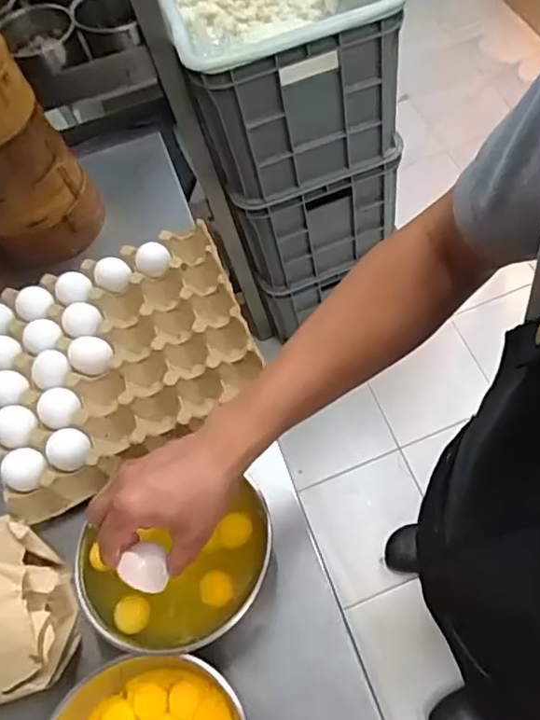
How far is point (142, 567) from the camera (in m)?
0.44
